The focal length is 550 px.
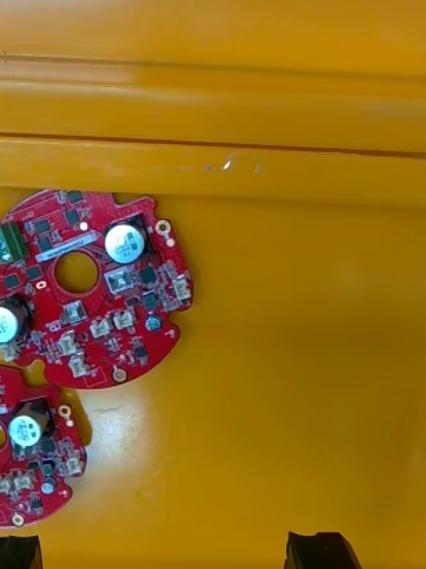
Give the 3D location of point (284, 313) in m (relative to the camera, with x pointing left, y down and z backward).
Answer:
(-0.032, 0.013, -0.254)

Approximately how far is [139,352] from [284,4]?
0.151 metres

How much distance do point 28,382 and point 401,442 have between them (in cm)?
19.2

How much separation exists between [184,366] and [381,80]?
0.148 m

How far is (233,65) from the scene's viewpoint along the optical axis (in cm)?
21.3

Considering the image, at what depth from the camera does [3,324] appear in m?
0.220

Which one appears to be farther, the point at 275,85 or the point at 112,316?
the point at 112,316

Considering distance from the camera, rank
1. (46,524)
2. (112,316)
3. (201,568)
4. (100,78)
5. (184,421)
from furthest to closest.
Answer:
(201,568) → (46,524) → (184,421) → (112,316) → (100,78)

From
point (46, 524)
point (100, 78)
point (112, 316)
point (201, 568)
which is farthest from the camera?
point (201, 568)

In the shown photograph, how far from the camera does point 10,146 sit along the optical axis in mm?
156

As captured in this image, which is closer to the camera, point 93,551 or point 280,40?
point 280,40

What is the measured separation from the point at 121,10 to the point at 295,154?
96mm

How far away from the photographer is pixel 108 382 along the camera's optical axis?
0.244 m

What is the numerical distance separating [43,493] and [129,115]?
199mm

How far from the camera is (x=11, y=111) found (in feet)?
0.501

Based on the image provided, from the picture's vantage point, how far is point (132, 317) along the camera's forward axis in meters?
0.237

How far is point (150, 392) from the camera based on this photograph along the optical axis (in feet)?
0.869

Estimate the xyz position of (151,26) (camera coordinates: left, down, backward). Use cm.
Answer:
(2.3, -9.8, -20.6)

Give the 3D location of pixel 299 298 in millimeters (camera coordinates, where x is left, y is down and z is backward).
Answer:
(-39, 6, -252)

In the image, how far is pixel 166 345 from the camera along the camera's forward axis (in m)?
0.242

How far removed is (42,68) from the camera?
19.2cm

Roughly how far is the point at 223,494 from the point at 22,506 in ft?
0.347

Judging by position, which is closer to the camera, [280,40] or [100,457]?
[280,40]
